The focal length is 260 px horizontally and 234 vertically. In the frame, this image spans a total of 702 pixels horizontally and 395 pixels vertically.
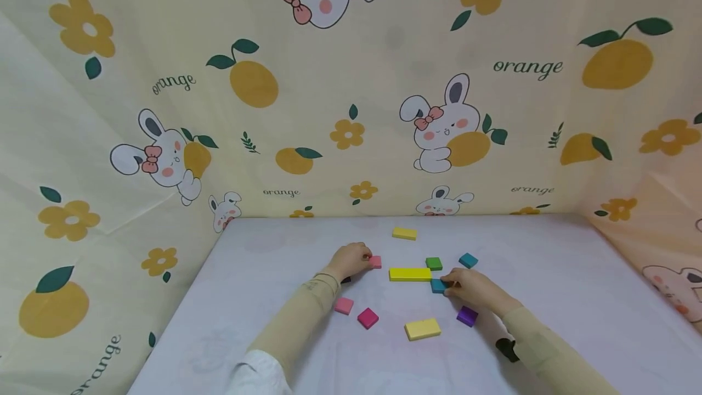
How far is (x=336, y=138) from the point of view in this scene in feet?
1.760

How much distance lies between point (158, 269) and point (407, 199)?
60.7 centimetres

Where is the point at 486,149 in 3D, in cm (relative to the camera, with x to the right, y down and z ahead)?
(29.5, -11.1, 54.7)

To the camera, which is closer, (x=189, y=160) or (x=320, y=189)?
(x=189, y=160)

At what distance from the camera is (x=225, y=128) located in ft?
1.801

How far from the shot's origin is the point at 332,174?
2.045 feet

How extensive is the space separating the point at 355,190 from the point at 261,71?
35.0 cm

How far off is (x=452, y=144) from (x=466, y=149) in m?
0.034

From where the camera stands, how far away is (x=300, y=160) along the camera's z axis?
591 mm

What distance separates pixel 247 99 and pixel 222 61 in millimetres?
74

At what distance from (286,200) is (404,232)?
33.1 centimetres

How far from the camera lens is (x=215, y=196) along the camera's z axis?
2.301 feet

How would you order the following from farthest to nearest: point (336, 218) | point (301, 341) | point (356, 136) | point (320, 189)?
point (336, 218), point (320, 189), point (356, 136), point (301, 341)

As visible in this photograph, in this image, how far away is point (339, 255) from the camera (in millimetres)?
552

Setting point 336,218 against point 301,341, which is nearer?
point 301,341

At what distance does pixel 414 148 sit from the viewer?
554mm

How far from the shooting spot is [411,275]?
58.8 cm

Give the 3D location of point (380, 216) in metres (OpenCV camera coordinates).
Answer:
(0.102, 0.060, 0.757)

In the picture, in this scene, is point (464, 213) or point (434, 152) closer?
point (434, 152)

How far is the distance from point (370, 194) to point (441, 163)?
191 millimetres

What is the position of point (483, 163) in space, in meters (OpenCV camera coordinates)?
(0.306, -0.084, 0.579)

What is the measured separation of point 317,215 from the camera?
0.773 metres

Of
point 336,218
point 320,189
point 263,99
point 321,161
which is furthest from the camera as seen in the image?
point 336,218
